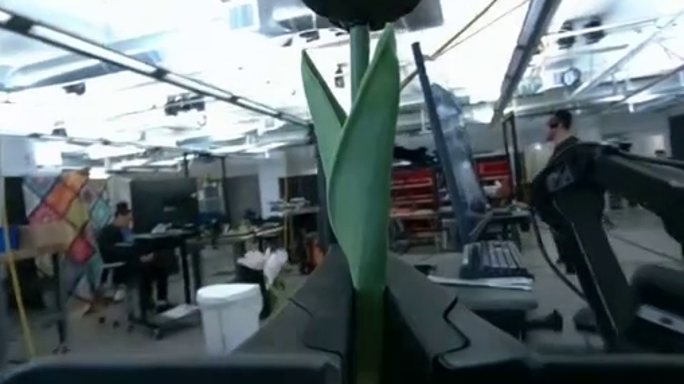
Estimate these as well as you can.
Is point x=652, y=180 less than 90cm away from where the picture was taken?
Yes.
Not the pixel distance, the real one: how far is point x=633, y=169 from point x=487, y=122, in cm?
489cm.
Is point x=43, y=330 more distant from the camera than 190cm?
Yes.
